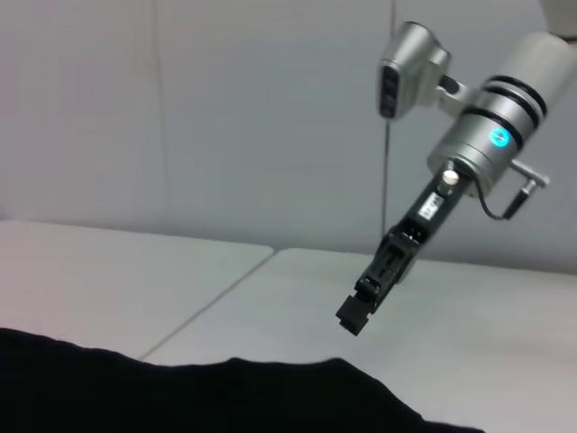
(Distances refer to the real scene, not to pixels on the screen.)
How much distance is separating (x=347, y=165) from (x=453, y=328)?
0.336m

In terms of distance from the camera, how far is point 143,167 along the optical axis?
976 mm

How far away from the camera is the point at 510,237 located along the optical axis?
0.809 m

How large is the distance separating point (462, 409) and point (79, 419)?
31.7 cm

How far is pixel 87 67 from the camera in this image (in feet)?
3.133

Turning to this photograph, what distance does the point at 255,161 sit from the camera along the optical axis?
0.909 meters

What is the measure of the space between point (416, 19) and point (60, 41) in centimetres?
59.9

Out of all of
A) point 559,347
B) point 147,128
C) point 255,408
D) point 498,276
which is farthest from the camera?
point 147,128

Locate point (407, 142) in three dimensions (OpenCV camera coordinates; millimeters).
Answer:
(186, -116, 823)

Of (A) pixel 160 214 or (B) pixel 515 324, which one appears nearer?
(B) pixel 515 324

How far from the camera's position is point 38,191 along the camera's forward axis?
1.056m

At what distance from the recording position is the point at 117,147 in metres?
0.980

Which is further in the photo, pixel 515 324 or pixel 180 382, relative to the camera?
pixel 515 324

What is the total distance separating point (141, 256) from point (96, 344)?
0.283 meters

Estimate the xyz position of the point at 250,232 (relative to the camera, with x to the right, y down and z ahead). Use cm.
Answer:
(-5.6, 2.1, 94.7)

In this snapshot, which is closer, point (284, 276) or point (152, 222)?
point (284, 276)

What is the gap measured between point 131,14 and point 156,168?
25.4 cm

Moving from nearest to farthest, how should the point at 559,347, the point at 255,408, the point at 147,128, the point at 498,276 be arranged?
1. the point at 255,408
2. the point at 559,347
3. the point at 498,276
4. the point at 147,128

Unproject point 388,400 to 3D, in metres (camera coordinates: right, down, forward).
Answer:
(0.086, 0.148, 0.451)

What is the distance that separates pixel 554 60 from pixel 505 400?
0.289 m

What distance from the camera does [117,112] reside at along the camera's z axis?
96.1 cm

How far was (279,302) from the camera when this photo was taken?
69.0cm

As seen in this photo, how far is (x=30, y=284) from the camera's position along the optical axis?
0.756m
